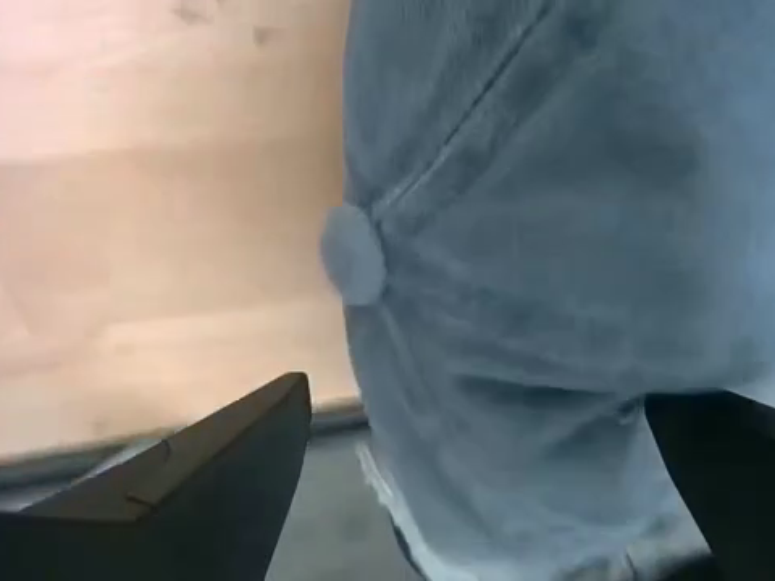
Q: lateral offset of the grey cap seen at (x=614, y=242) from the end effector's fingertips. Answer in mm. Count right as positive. 20
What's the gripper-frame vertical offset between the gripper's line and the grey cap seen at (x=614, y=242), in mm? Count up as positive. 35
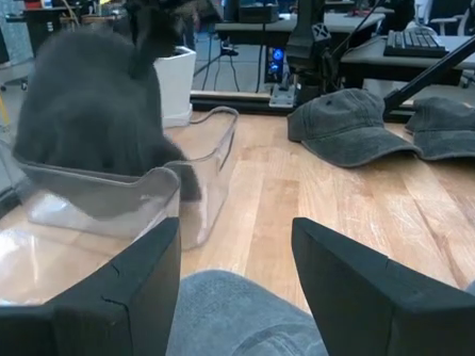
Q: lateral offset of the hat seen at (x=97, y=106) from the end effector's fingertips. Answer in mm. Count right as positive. -115
